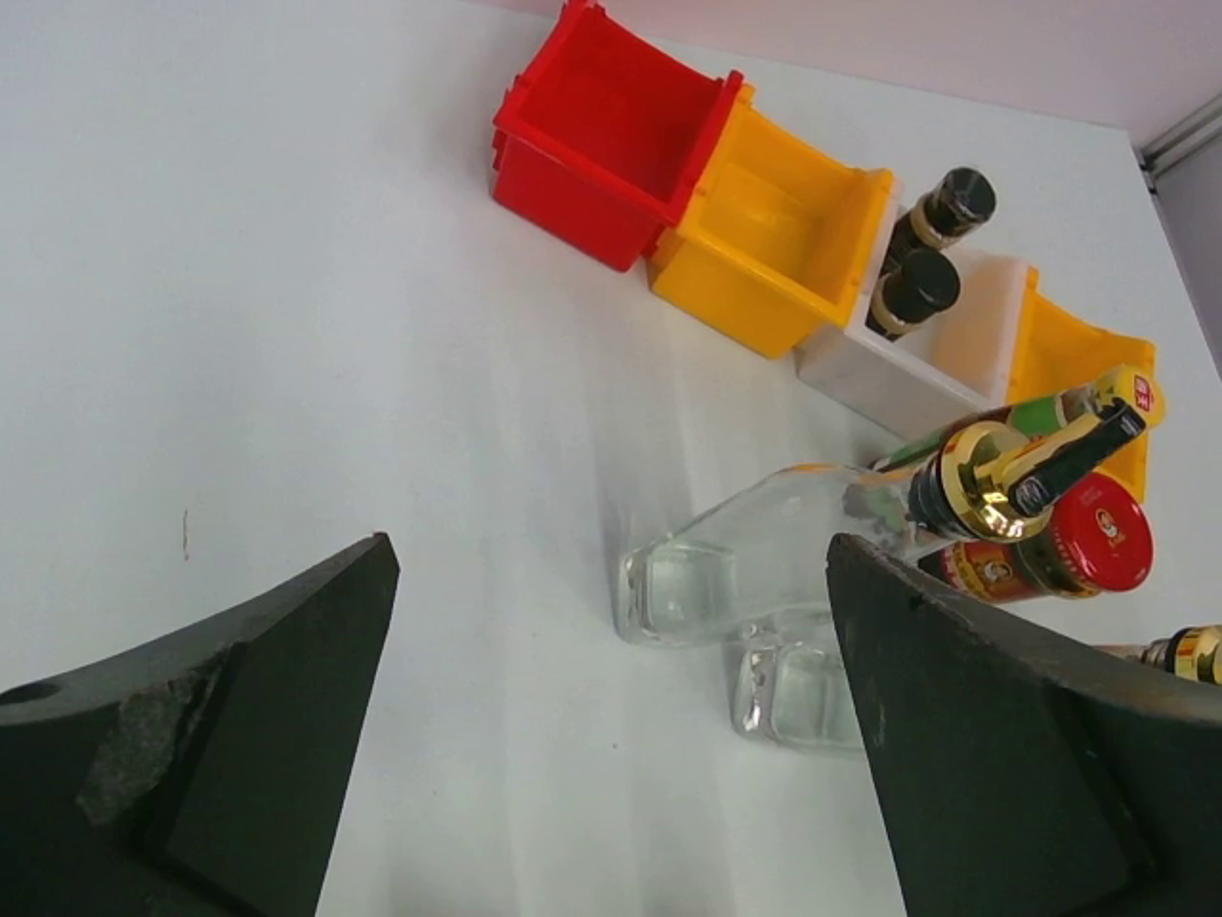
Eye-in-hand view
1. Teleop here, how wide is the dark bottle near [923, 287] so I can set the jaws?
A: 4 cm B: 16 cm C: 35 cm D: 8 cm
A
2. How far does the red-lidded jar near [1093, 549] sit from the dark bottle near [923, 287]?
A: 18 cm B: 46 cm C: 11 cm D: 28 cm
A
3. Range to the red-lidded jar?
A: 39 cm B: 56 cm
A
